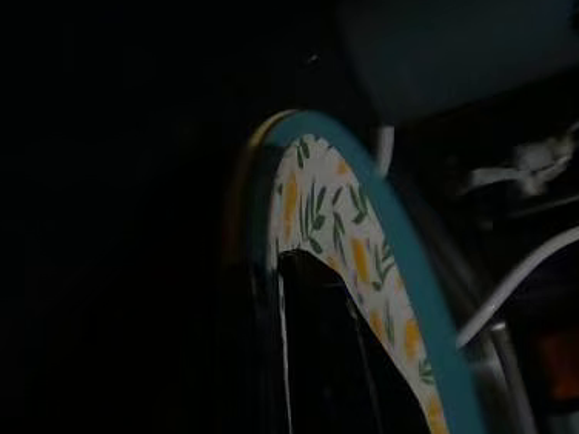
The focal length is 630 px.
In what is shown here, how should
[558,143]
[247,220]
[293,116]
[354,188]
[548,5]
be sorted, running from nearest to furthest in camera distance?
[247,220]
[293,116]
[354,188]
[548,5]
[558,143]

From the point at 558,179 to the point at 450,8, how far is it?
33.5 cm

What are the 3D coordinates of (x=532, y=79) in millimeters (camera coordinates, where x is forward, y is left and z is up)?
(440, -166, 96)

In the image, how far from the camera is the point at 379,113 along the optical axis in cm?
46.0

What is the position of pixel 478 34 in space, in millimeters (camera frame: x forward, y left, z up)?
(412, -122, 120)

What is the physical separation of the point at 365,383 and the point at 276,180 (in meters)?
0.071

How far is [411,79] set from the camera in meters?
0.435

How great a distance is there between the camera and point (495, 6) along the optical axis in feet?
1.318

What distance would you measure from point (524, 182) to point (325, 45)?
30.3 cm

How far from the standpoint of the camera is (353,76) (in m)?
0.438

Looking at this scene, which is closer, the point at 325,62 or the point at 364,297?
the point at 364,297

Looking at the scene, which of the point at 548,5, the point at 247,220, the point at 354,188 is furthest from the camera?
the point at 548,5

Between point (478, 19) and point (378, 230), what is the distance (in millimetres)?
231

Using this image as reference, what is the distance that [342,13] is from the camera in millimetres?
442

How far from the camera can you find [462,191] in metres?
0.663

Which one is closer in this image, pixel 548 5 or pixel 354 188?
pixel 354 188

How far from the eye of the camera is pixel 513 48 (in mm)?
415

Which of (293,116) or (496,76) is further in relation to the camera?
(496,76)

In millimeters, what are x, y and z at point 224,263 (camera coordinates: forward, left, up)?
(100, 10, -7)

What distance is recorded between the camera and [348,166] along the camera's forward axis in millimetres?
212

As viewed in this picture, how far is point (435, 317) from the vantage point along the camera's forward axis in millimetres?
260

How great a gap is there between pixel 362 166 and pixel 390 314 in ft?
0.187

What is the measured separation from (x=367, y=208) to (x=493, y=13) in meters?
0.238
